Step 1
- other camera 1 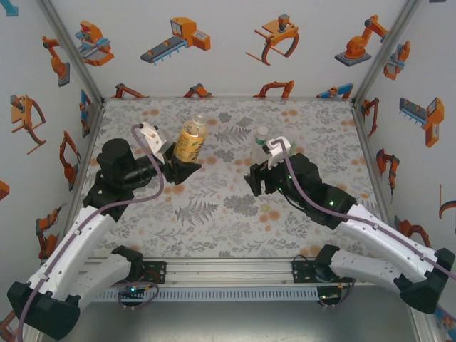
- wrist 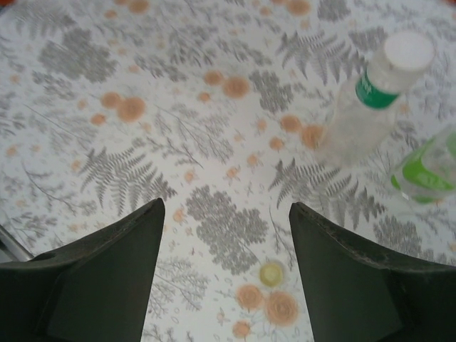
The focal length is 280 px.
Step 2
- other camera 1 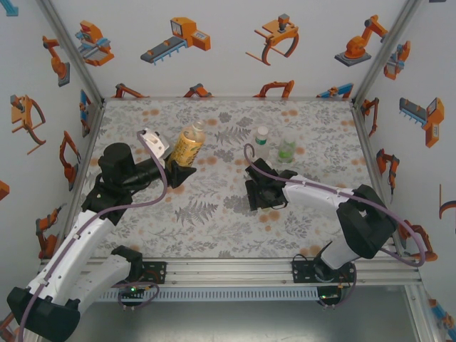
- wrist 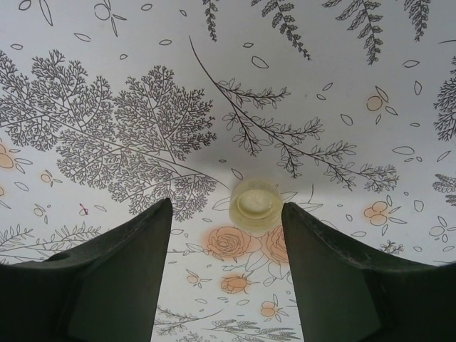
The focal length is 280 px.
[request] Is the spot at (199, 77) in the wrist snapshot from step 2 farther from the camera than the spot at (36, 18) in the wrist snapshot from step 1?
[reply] No
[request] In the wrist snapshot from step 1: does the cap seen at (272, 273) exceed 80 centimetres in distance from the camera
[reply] No
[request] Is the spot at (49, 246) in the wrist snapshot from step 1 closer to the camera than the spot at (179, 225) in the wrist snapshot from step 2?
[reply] No
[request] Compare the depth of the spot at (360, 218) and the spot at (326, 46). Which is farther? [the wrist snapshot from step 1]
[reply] spot at (326, 46)
